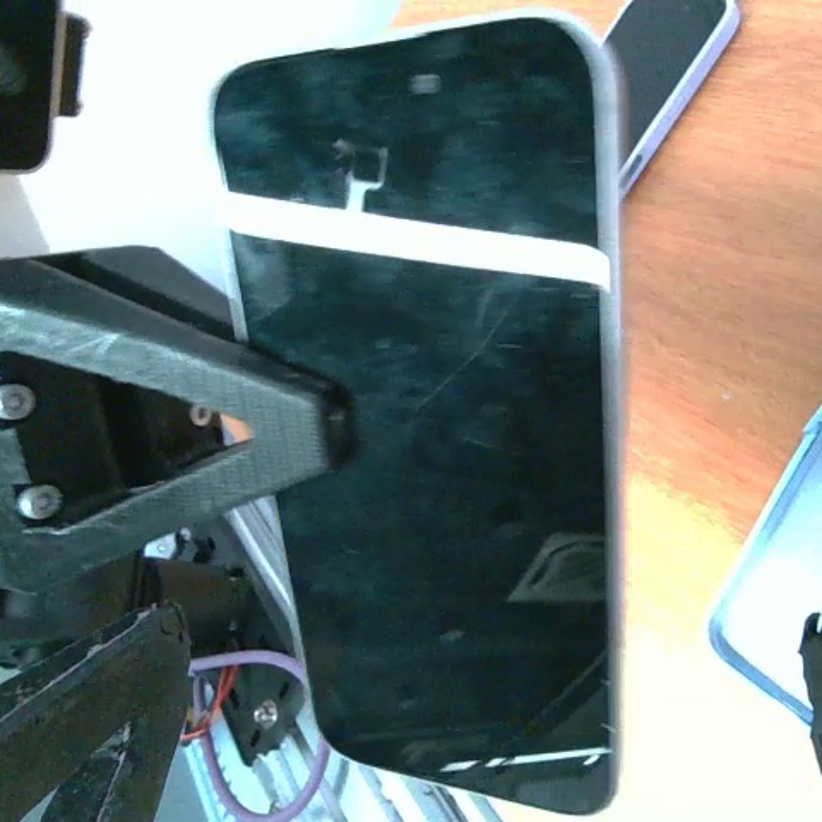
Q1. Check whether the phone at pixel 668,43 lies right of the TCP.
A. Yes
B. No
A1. A.

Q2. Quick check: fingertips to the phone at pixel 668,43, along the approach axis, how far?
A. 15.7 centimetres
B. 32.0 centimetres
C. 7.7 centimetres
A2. B.

